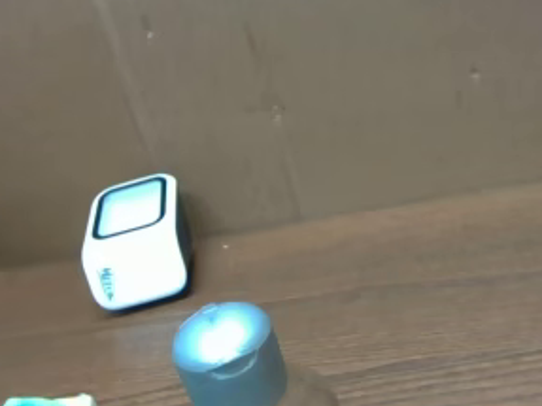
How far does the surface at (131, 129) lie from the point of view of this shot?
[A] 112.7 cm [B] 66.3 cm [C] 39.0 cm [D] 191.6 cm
B
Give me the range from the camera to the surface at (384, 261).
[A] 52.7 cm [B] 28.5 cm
A
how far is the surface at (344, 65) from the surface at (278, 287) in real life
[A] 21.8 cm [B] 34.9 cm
A
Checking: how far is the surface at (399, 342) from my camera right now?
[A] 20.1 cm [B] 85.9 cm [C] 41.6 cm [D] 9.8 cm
C
